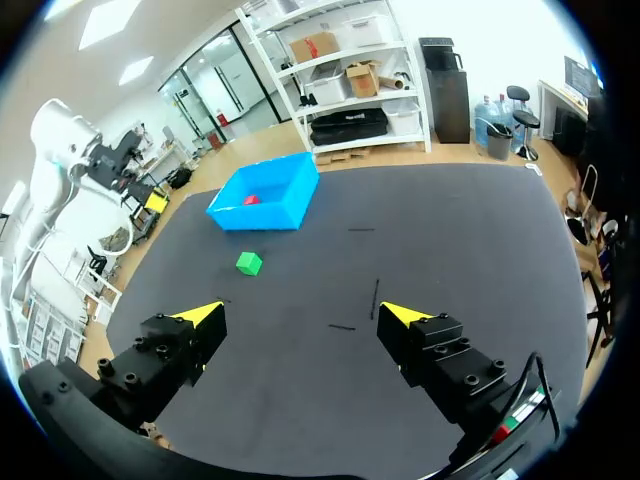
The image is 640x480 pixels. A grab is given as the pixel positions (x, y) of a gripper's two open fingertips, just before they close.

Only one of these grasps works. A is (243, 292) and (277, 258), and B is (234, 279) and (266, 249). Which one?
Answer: B

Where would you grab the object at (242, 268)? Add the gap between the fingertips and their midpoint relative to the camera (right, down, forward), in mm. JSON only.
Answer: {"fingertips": [[233, 275], [272, 256]], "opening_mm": 85, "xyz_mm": [-103, 61, 374]}

